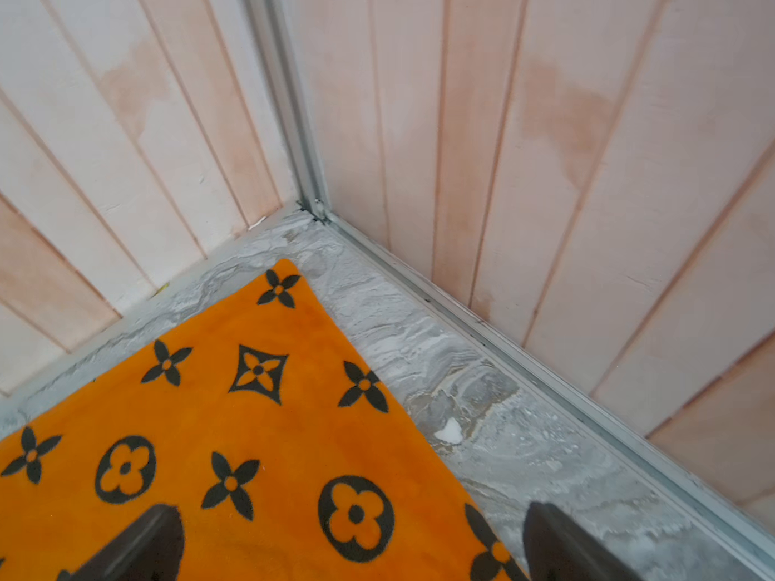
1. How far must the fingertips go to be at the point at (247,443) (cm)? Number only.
24.5
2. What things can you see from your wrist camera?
I can see a patterned orange cloth, a grey marbled surface, pale panelled walls with metal trim, and two dark gripper tips.
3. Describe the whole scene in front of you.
An orange cloth with dark flower and diamond motifs lies on a grey marbled surface, with one corner pointing toward where two walls meet. The walls are pale pinkish-white panels with darker stripes and patches, edged with metal trim. Two blurry dark gripper tips show at the bottom of the view.
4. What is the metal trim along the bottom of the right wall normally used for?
Holding or finishing the panel edges
